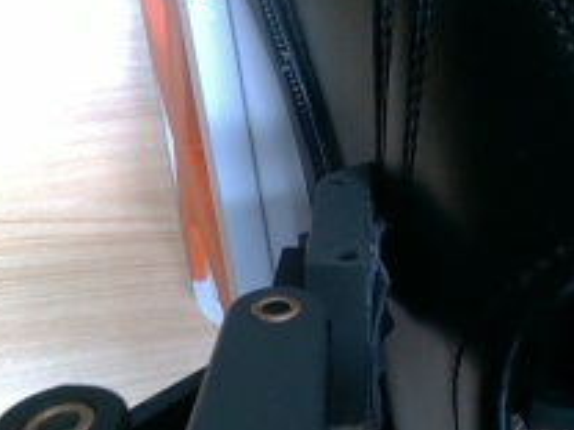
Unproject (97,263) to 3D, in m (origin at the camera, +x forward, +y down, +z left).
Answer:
(0.311, 0.024, 0.092)

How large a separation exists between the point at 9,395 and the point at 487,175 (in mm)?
301

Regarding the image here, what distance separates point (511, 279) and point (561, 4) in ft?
0.11

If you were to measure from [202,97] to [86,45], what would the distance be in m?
0.18

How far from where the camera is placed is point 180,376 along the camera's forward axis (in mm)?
329

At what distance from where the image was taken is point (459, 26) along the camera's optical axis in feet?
0.24

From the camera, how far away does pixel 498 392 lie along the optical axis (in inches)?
3.03

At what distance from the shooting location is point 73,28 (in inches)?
11.41

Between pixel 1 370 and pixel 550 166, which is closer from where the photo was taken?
pixel 550 166

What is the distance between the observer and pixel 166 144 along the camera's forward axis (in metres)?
0.31

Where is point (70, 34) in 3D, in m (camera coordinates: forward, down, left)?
(0.290, -0.083, 0.098)

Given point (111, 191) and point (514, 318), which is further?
point (111, 191)

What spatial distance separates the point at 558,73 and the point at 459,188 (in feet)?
0.07

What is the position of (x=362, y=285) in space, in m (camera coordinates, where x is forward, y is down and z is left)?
(0.079, 0.009, -0.010)

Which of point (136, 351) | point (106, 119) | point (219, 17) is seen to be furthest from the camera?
point (136, 351)

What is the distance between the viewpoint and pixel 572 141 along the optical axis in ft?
0.21

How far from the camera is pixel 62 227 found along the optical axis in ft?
1.00

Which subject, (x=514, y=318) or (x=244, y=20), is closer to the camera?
(x=514, y=318)

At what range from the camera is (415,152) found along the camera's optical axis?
0.09 meters

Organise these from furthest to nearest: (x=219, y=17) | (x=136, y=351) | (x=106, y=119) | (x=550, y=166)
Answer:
(x=136, y=351) → (x=106, y=119) → (x=219, y=17) → (x=550, y=166)

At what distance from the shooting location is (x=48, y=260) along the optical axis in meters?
0.30

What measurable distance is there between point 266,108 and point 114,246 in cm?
19.1

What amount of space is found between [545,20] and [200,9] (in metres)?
0.09
